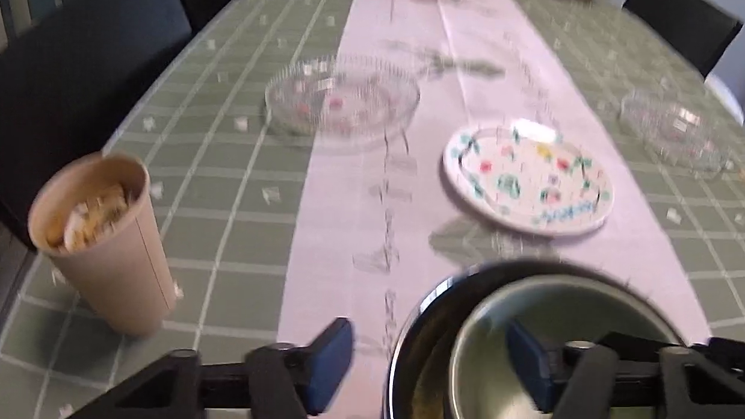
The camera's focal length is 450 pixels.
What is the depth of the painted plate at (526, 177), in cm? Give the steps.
Real span ≈ 14.6 cm
Opposite edges: (446, 146), (611, 207)
Span in pixels = √((611 - 446)² + (207 - 146)²) = 176 px
Distance = focal length × real span / span in pixels = 450 × 14.6 / 176 = 37.3 cm
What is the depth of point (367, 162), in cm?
36.2
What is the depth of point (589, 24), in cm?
74.3
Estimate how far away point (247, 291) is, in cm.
25.8
